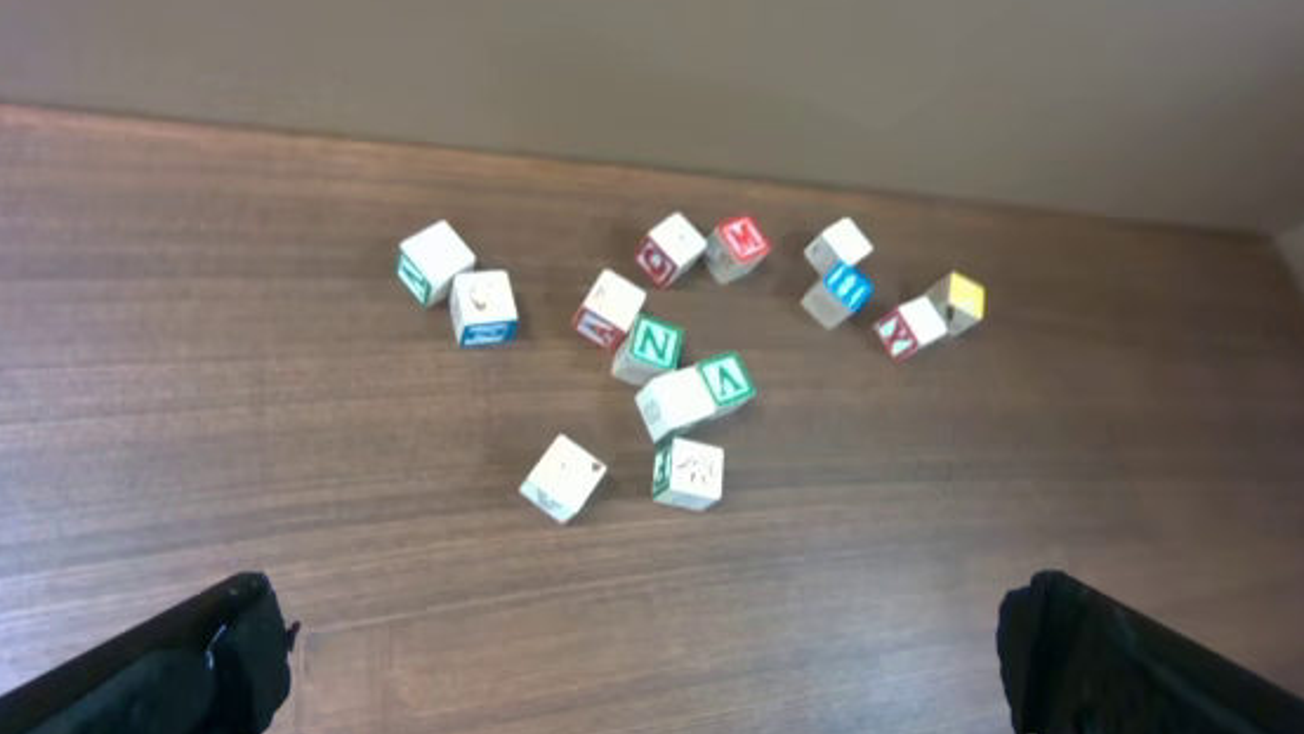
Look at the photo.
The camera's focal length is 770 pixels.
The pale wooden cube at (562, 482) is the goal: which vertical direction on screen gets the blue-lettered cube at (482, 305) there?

down

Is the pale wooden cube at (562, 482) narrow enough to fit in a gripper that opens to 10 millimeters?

no

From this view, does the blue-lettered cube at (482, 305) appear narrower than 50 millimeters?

yes

